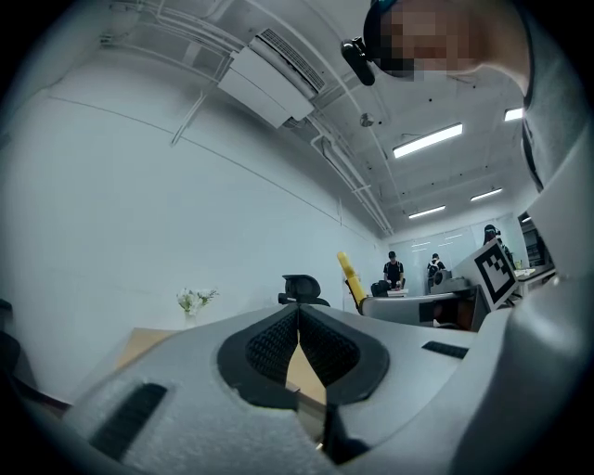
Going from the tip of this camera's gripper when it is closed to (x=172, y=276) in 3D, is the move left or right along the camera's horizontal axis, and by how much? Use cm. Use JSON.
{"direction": "left", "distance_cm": 76.6}

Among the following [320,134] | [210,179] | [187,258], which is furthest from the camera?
[320,134]

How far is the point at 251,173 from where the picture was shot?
1307mm

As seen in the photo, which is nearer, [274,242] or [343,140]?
[274,242]

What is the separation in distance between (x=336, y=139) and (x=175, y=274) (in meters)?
2.468

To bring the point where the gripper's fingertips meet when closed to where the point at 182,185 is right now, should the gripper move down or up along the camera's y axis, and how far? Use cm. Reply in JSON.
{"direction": "up", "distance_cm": 41.2}

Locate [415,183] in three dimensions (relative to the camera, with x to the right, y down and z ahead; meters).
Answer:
(3.718, -1.638, 3.509)

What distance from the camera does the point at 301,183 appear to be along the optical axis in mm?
1926

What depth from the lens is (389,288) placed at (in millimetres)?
1759

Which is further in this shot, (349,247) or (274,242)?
(349,247)

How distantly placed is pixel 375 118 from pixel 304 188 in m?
1.944

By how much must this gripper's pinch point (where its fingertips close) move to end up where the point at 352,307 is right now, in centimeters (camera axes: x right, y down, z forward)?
(82.7, 105.7, 181.1)

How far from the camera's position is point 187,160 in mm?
854

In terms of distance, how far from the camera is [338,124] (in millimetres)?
2147

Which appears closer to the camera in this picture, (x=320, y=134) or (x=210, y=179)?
(x=210, y=179)

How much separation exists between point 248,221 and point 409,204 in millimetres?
5655

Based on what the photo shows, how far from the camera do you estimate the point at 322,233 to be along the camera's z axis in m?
2.019

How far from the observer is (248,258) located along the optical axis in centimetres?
109.1

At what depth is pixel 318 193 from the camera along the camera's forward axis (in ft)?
7.329

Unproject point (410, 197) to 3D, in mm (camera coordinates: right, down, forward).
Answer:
(3899, -1308, 3978)

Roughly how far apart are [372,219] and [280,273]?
4.866 metres

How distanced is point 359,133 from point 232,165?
2.529 metres

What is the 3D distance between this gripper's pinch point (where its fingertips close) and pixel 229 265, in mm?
1009

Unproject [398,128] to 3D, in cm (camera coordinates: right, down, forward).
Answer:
(197.2, -208.3, 198.1)

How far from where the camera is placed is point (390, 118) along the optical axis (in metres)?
1.831

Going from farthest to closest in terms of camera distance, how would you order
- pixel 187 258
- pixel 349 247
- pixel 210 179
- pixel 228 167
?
pixel 349 247 → pixel 228 167 → pixel 210 179 → pixel 187 258

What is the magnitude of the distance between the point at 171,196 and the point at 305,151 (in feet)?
7.169
